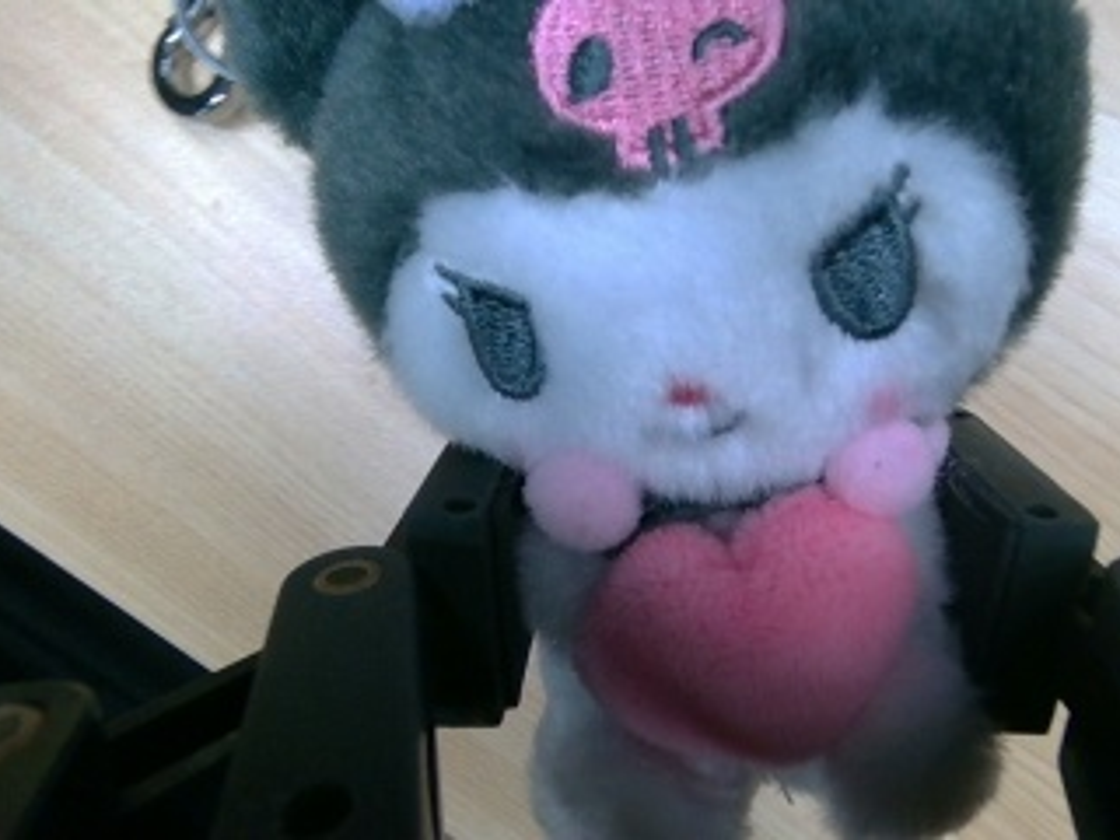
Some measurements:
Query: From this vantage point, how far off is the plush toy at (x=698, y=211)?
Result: 5.6 centimeters.
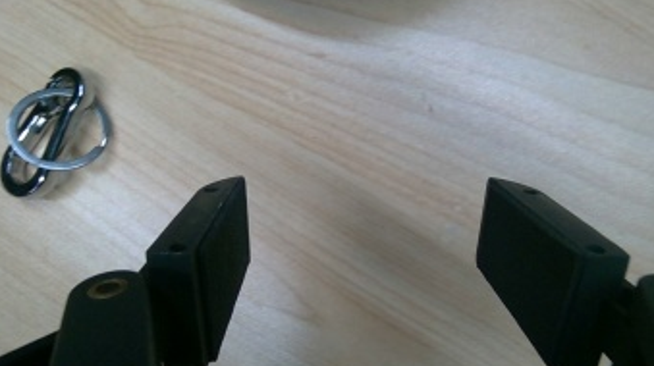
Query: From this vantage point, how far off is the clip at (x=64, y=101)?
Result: 14.3 centimeters.
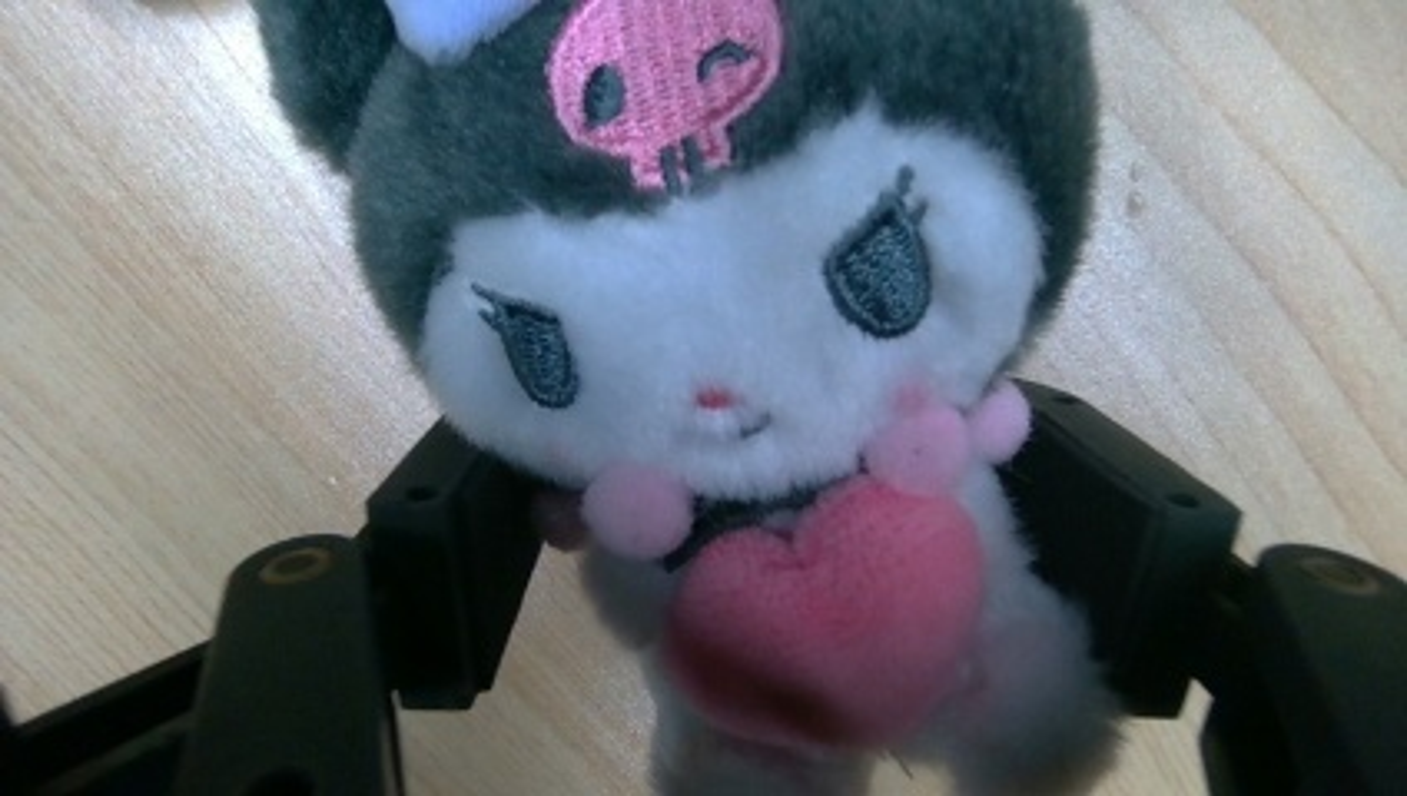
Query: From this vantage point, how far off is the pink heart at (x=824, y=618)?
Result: 5.7 centimeters.
